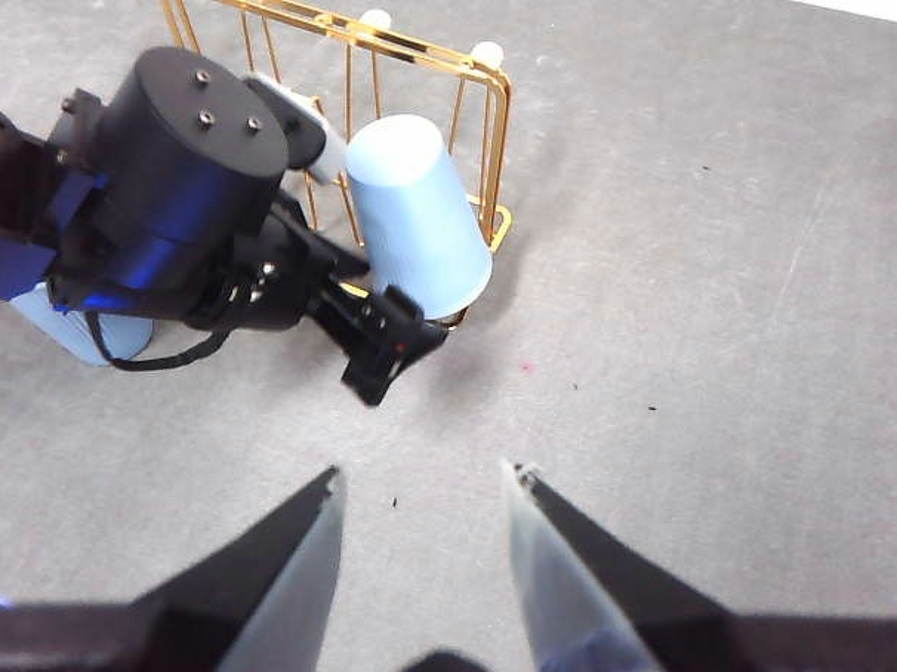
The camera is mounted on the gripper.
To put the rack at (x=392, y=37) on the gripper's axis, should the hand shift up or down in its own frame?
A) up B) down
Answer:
A)
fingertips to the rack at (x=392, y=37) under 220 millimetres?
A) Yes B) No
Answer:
B)
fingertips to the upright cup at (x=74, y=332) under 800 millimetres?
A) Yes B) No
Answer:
A)
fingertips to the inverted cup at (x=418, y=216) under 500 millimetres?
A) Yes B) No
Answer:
A)
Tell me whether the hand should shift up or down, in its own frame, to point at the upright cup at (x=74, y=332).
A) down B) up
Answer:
A)
